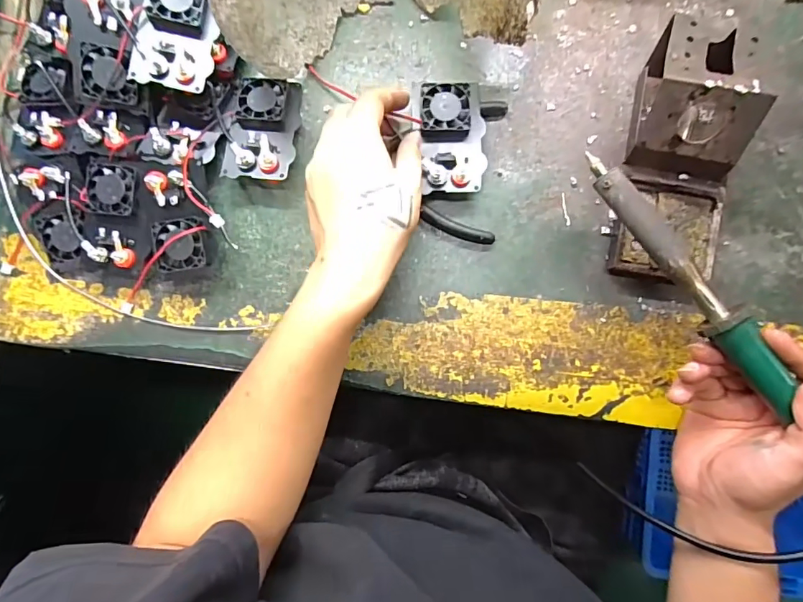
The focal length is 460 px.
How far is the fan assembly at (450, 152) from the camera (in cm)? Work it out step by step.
Endpoints: (446, 82), (453, 193)
Actual span ≈ 8.8 cm
Span in pixels = sqrt((453 - 446)^2 + (193 - 82)^2) = 111 px
Distance from the camera = focal length * actual span / span in pixels = 460 * 8.8 / 111 = 36.5 cm
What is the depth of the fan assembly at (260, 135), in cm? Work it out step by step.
Endpoints: (260, 78), (260, 180)
Actual span ≈ 8.5 cm
Span in pixels = 180 - 78 = 102 px
Distance from the camera = focal length * actual span / span in pixels = 460 * 8.5 / 102 = 38.3 cm
